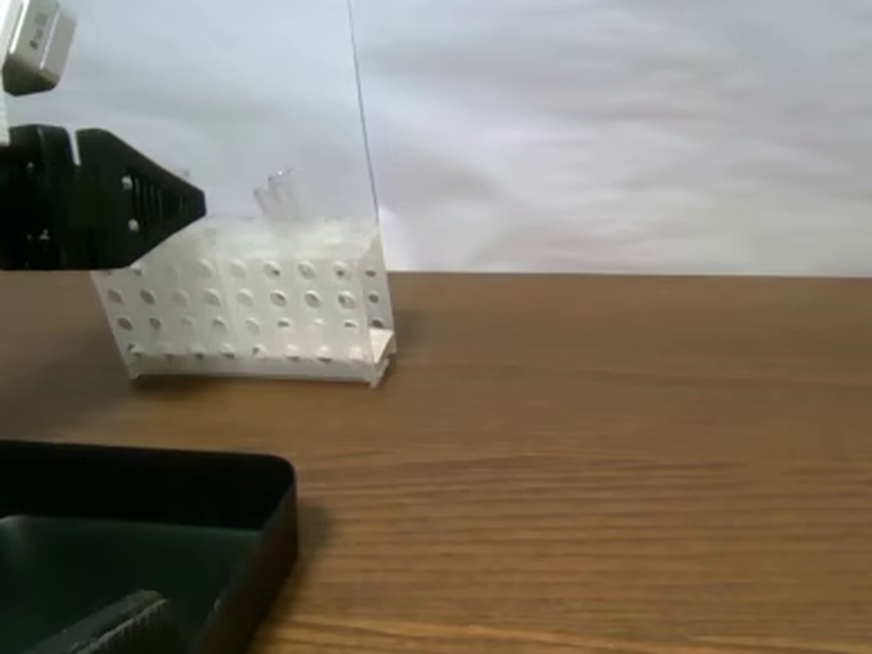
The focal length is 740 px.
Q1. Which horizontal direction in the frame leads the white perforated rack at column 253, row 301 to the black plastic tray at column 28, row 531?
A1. Left

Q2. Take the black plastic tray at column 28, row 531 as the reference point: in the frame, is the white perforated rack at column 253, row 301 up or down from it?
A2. Up

